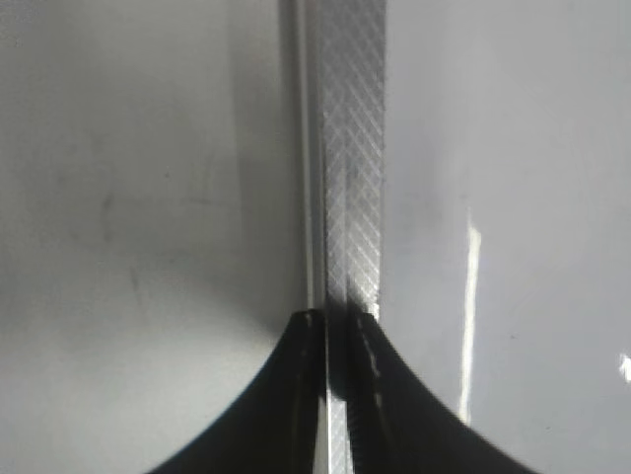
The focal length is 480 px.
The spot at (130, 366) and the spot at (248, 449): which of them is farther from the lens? The spot at (130, 366)
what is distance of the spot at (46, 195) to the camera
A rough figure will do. 9 centimeters
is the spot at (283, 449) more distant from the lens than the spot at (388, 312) No
